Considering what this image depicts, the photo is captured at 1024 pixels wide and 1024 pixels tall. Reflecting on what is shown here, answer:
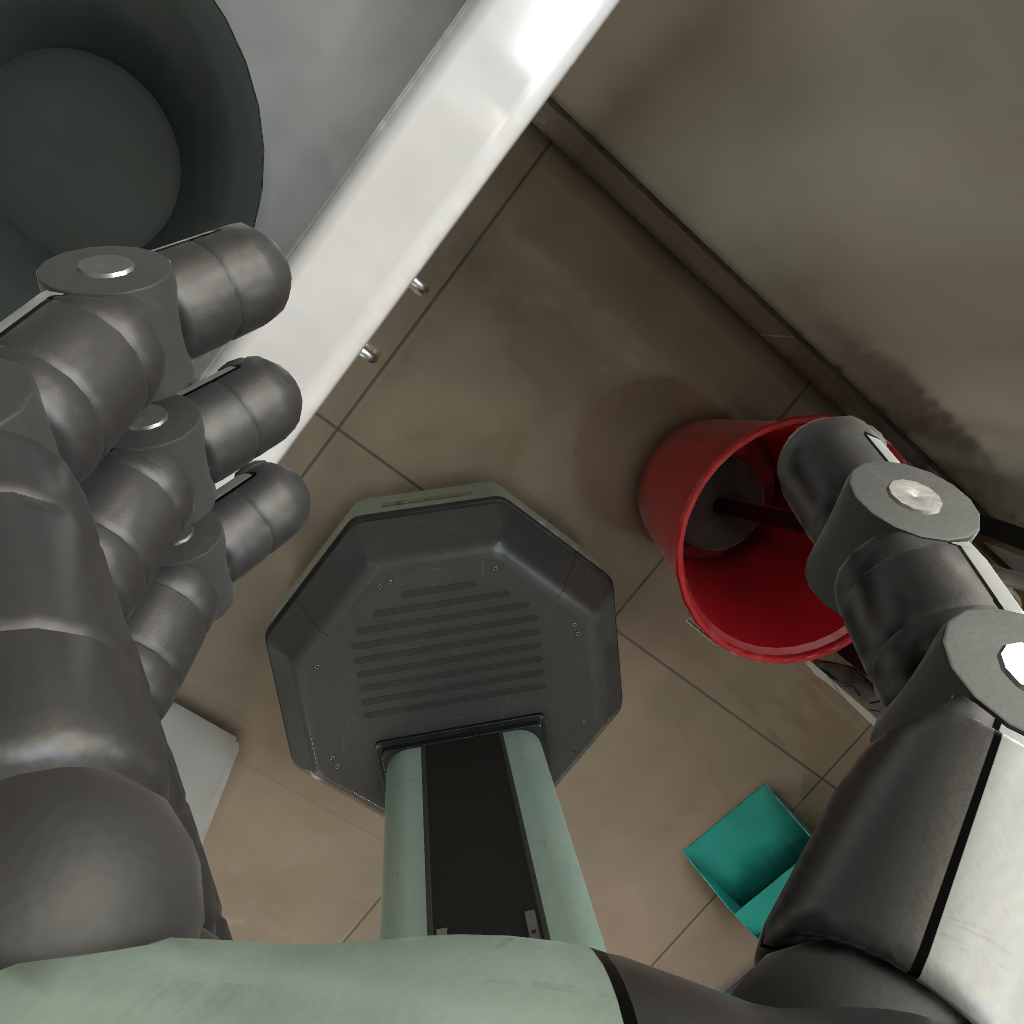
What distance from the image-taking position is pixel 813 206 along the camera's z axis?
0.788 meters

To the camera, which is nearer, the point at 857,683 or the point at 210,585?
the point at 210,585

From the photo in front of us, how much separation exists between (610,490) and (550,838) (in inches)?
24.50

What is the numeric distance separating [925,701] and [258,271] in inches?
4.25

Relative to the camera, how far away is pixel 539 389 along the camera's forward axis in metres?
1.239

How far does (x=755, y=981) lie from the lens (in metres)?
0.063

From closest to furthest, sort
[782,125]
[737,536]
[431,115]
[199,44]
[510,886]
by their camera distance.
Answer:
[431,115] → [199,44] → [782,125] → [510,886] → [737,536]

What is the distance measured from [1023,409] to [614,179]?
0.630 metres

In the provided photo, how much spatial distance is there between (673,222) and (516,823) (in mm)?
860

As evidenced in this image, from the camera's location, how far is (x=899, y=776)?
0.247 feet

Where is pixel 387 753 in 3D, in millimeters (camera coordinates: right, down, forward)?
(-181, 350, 1067)

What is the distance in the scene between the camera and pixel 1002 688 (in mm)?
83

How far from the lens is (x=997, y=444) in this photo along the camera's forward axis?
1.001 meters

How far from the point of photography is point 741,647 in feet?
3.469

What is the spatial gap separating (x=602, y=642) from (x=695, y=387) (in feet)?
1.568

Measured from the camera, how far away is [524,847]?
0.848 metres

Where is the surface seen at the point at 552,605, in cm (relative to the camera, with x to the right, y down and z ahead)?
(5.9, 13.5, 106.5)

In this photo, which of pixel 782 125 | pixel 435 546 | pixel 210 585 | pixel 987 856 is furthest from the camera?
pixel 435 546

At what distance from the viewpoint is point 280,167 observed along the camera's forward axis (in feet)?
1.737

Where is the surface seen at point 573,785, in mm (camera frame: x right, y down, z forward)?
(121, 538, 1448)

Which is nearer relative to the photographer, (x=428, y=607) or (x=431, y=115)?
(x=431, y=115)

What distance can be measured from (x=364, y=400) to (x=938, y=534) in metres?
1.154
